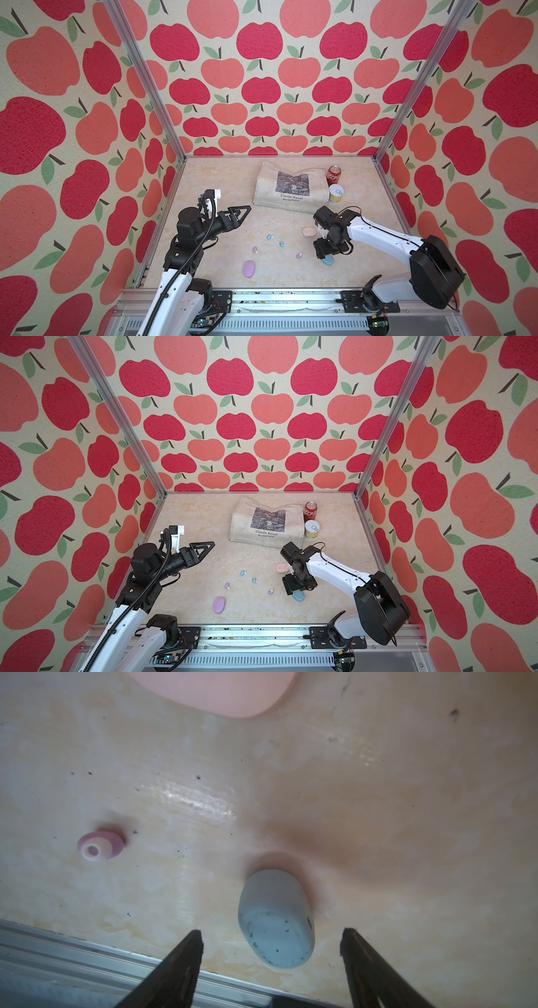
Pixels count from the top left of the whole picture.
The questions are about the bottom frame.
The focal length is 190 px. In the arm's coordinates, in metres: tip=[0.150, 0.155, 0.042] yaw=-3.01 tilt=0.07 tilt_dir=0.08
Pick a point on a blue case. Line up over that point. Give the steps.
Blue case: at (277, 919)
Going straight down, the gripper lands at: (272, 929)
Offset right in the image ≈ 0.002 m
Offset up in the image ≈ 0.007 m
Image right, in the arm's axes = (cos(yaw), sin(yaw)) = (cos(-3.01), sin(-3.01)) = (-0.991, -0.131)
Image up, in the arm's axes = (-sin(yaw), cos(yaw)) = (0.131, -0.991)
Move = offset right · image right + offset up · image up = 0.002 · (-0.991, -0.131) + 0.007 · (0.131, -0.991) = (-0.001, -0.007) m
New position = tip + move = (0.150, 0.155) + (-0.001, -0.007) = (0.149, 0.148) m
Length of the move = √((-0.001)² + (-0.007)²) = 0.007 m
Lined up already (within 0.02 m)? 0.007 < 0.02, so yes
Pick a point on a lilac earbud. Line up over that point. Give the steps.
Lilac earbud: at (100, 846)
Going straight down, the gripper lands at: (272, 929)
Offset right in the image ≈ -0.092 m
Offset up in the image ≈ 0.038 m
Image right, in the arm's axes = (cos(yaw), sin(yaw)) = (cos(-3.01), sin(-3.01)) = (-0.991, -0.131)
Image up, in the arm's axes = (-sin(yaw), cos(yaw)) = (0.131, -0.991)
Move = offset right · image right + offset up · image up = -0.092 · (-0.991, -0.131) + 0.038 · (0.131, -0.991) = (0.096, -0.026) m
New position = tip + move = (0.150, 0.155) + (0.096, -0.026) = (0.246, 0.129) m
Length of the move = √(0.096² + (-0.026)²) = 0.099 m
Lined up already (within 0.02 m)? 0.099 ≥ 0.02, so no
